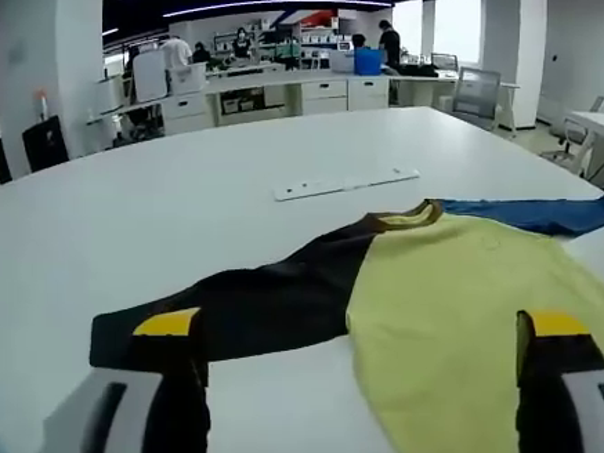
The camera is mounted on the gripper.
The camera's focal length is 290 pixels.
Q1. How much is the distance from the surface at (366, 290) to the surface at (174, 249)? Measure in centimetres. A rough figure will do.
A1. About 30 cm, straight-line.

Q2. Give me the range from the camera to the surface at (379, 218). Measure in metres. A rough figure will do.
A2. Roughly 0.44 m.

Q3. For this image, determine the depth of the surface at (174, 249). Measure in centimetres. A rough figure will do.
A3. Close to 43 cm.

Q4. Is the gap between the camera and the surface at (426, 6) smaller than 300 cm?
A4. no

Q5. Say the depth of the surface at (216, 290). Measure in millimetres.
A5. Roughly 344 mm.

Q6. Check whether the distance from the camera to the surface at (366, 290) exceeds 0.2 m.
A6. yes

